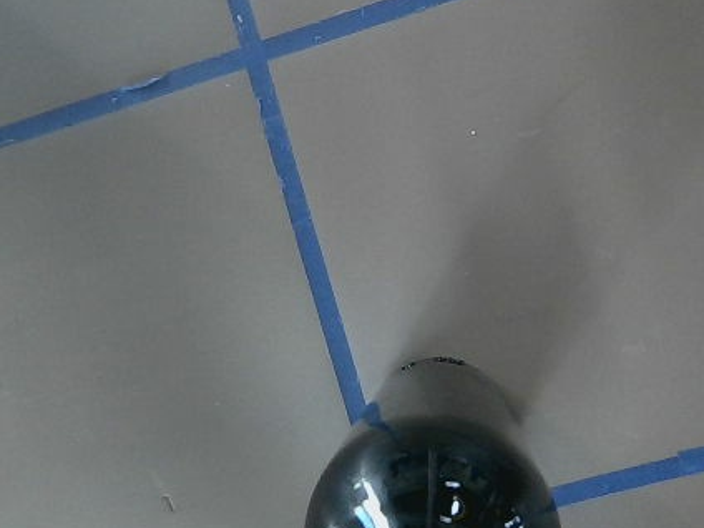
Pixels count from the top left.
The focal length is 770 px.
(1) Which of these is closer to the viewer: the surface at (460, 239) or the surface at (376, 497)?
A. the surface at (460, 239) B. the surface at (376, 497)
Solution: B
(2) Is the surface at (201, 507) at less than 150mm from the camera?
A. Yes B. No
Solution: B
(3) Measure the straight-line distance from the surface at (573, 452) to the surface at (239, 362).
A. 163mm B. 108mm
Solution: A
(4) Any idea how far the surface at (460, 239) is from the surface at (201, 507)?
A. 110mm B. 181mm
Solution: B
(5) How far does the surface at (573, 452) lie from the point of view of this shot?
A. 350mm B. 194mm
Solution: A
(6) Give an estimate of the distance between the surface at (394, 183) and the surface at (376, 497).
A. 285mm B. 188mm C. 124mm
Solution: B
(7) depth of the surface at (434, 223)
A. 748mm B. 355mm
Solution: B
